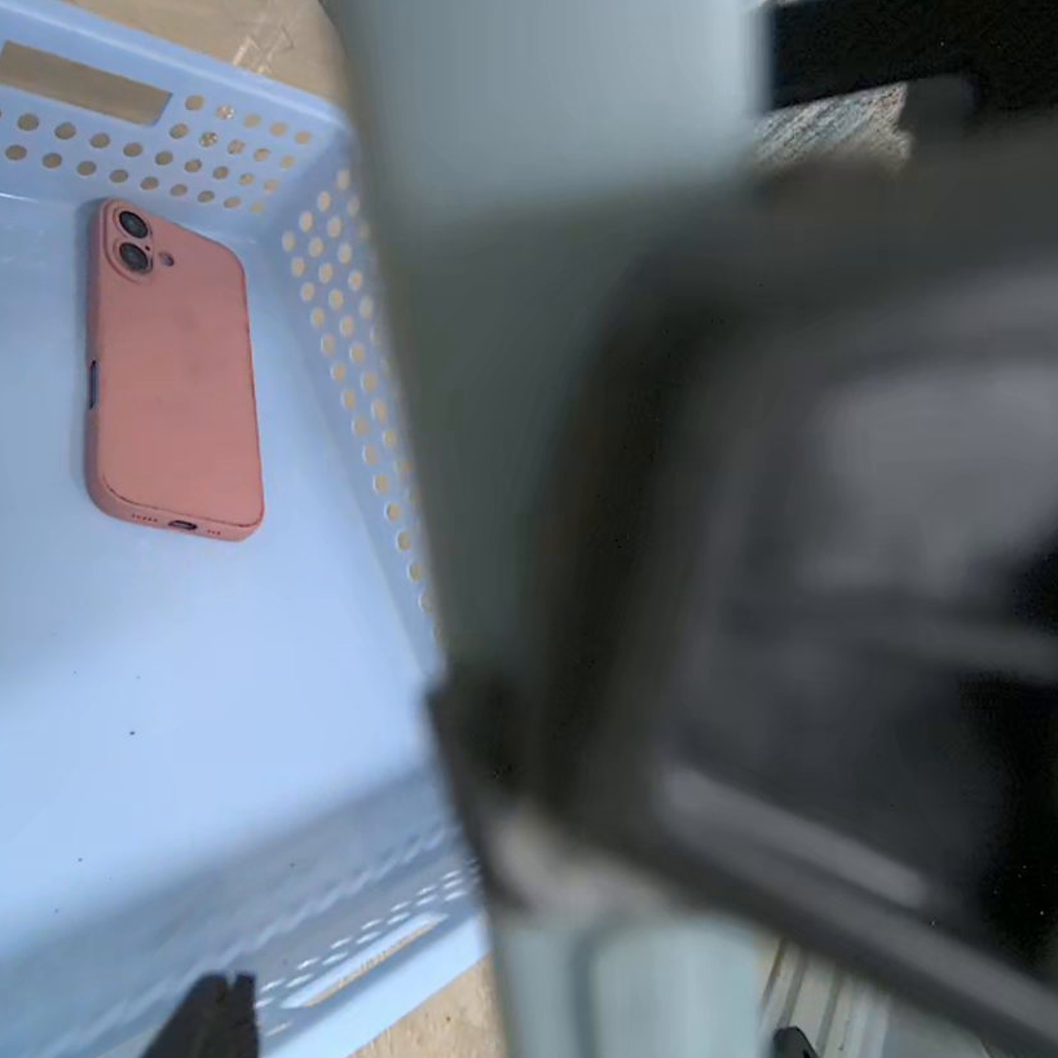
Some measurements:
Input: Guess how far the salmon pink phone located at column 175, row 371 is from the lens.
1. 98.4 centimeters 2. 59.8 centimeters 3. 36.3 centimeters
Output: 3.
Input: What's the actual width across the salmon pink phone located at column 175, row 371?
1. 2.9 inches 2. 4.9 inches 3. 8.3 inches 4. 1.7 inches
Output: 1.
